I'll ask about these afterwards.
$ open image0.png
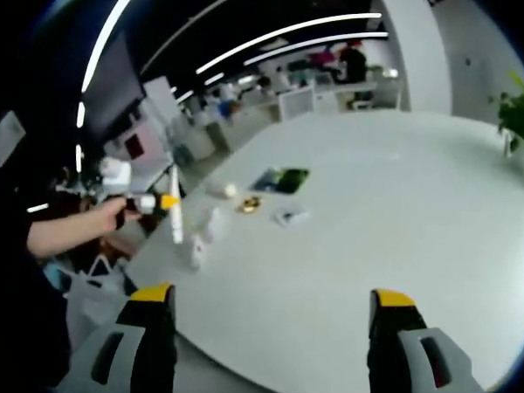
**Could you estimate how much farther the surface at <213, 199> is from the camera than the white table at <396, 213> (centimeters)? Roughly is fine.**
30

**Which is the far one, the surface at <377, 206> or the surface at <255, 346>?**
surface at <377, 206>

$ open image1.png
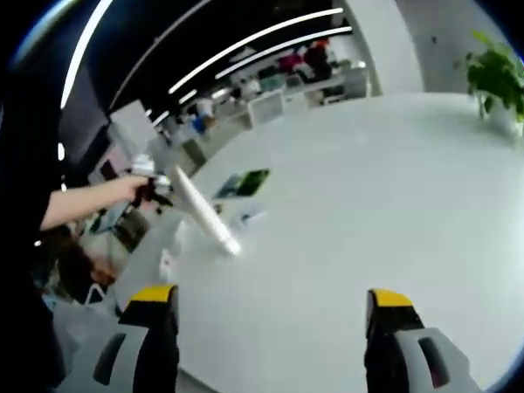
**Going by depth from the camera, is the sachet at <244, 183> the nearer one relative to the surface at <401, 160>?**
no

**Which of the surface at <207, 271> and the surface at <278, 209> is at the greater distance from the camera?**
surface at <278, 209>

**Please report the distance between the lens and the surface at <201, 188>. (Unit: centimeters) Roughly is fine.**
66

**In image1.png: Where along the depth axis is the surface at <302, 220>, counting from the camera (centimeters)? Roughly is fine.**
31

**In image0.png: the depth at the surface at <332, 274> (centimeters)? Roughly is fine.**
25

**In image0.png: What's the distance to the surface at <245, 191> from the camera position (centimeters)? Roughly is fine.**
56

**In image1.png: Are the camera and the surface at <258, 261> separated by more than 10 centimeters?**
yes

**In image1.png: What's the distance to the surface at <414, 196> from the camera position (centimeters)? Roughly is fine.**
23

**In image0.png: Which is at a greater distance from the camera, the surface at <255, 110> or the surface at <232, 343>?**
surface at <255, 110>

